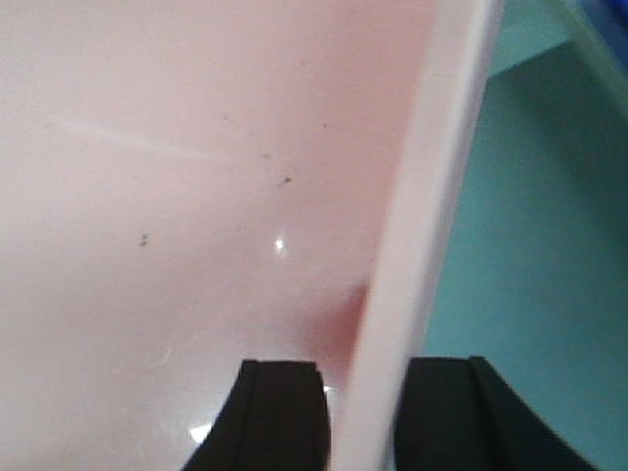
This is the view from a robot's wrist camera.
(1) Measure point (181, 351) to point (197, 136), straight line.
[1] 4.2 centimetres [2] 5.9 centimetres
Solution: 2
(2) Is the separation between point (181, 351) and the camera under 40 centimetres?
[1] No [2] Yes
Solution: 2
(3) Which is the far one, point (100, 206) or point (398, 311)?
[1] point (100, 206) [2] point (398, 311)
Solution: 1
(4) Not the pixel distance, the real one: how far is point (350, 253) from point (398, 311)?
[1] 6.5 centimetres [2] 3.1 centimetres
Solution: 1
(5) Find the distance between point (428, 361) and the camera.
[1] 5.0 centimetres [2] 10.7 centimetres [3] 49.2 centimetres [4] 23.0 centimetres
Solution: 2
(6) Guess how far point (368, 337) is from the lens.
[1] 11.9 centimetres [2] 6.1 centimetres
Solution: 1
(7) I want to know how far point (197, 136) is from the camera.
[1] 28.3 centimetres [2] 19.9 centimetres [3] 14.1 centimetres
Solution: 2
